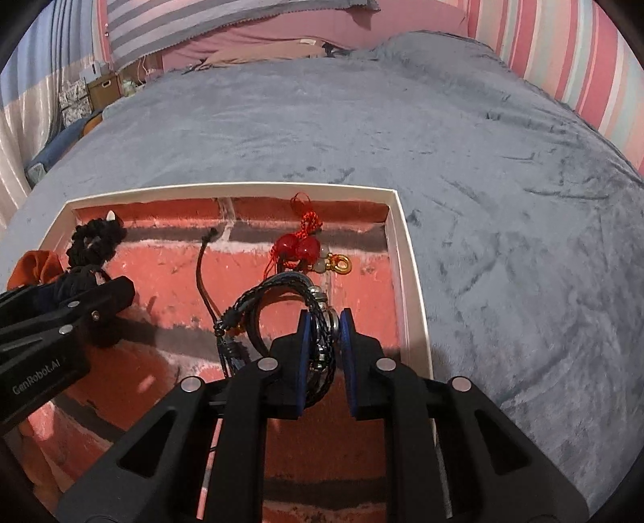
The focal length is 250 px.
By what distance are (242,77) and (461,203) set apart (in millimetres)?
738

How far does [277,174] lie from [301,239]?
0.333 ft

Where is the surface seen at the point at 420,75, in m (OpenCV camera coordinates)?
(0.346, -0.631, 0.651)

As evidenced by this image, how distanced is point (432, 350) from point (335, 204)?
0.377ft

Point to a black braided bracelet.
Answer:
[278, 305]

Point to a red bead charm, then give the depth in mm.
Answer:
(301, 248), 158 mm

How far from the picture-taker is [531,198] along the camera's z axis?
229 mm

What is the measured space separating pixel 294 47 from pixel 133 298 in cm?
141.7

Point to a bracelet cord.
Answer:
(199,277)

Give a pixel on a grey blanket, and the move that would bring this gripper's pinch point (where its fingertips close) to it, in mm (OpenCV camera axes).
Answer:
(442,141), offset (181, -209, 184)

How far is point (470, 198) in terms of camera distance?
225mm

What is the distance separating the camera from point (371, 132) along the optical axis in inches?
12.14

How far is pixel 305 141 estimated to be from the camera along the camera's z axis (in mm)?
280

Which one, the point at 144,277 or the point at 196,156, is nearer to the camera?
the point at 144,277

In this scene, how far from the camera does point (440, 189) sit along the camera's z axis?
0.758 ft

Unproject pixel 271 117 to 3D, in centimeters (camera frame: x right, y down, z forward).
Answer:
(-7.8, -21.6, 33.9)

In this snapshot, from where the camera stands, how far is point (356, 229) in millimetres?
182

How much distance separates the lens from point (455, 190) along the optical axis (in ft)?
0.76

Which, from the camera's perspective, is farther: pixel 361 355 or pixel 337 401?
pixel 337 401

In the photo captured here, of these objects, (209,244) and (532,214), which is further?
(532,214)

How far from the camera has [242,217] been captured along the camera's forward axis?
181 mm
